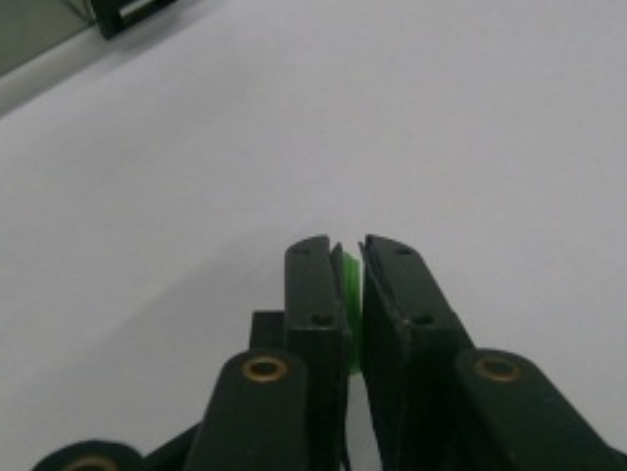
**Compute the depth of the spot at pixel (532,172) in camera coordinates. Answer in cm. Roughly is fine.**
It's roughly 16 cm from the lens.

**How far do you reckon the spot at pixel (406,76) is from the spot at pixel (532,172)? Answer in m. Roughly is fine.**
They're about 0.05 m apart.

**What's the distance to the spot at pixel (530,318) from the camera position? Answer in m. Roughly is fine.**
Approximately 0.13 m.

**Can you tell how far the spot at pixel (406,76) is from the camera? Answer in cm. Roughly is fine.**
Approximately 17 cm.

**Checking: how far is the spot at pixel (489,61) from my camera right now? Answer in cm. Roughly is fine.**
It's 17 cm away.

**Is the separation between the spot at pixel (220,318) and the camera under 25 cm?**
Yes.

